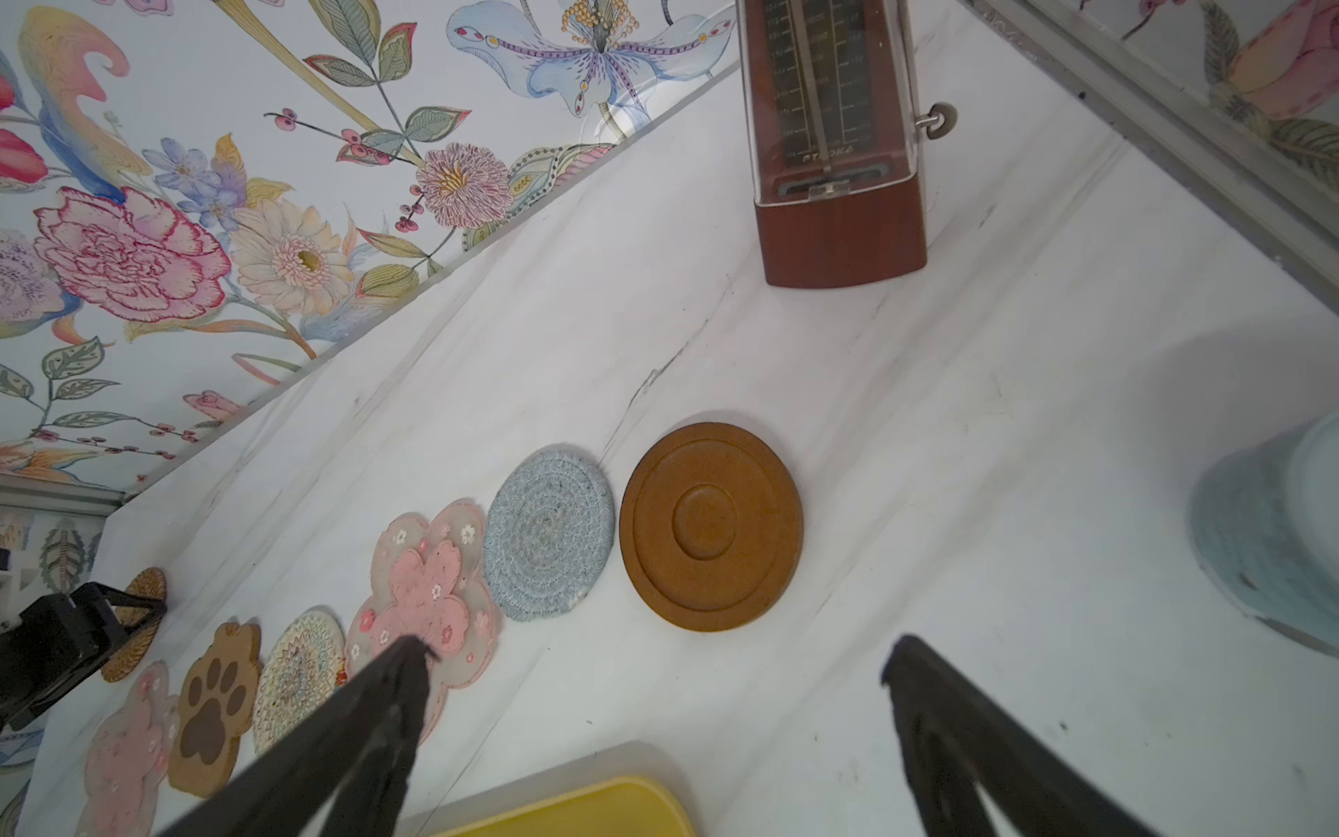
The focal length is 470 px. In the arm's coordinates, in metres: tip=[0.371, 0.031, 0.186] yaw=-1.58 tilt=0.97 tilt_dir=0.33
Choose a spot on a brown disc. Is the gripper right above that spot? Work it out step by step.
Brown disc: pixel (713, 515)
Going straight down, the gripper lands at: (796, 638)
Error right in the picture ≈ -0.038 m
Error up in the picture ≈ 0.060 m
Picture right, in the arm's axes = (cos(yaw), sin(yaw)) = (cos(-1.58), sin(-1.58)) = (-0.009, -1.000)
Picture up, in the arm's axes = (-sin(yaw), cos(yaw)) = (1.000, -0.009)
Move = error right × picture right + error up × picture up = -0.038 × (-0.009, -1.000) + 0.060 × (1.000, -0.009) = (0.060, 0.037) m
New position = tip + move = (0.371, 0.031) + (0.060, 0.037) = (0.431, 0.068) m
Distance to move = √(0.060² + 0.037²) = 0.070 m
Lined up (within 0.02 m)? 0.070 ≥ 0.02, so no
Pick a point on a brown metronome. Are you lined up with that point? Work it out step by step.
Brown metronome: pixel (830, 85)
Going straight down, the gripper lands at: (796, 638)
Error right in the picture ≈ 0.062 m
Error up in the picture ≈ 0.208 m
Picture right, in the arm's axes = (cos(yaw), sin(yaw)) = (cos(-1.58), sin(-1.58)) = (-0.009, -1.000)
Picture up, in the arm's axes = (-sin(yaw), cos(yaw)) = (1.000, -0.009)
Move = error right × picture right + error up × picture up = 0.062 × (-0.009, -1.000) + 0.208 × (1.000, -0.009) = (0.207, -0.064) m
New position = tip + move = (0.371, 0.031) + (0.207, -0.064) = (0.578, -0.033) m
Distance to move = √(0.207² + (-0.064)²) = 0.217 m
Lined up (within 0.02 m)? 0.217 ≥ 0.02, so no
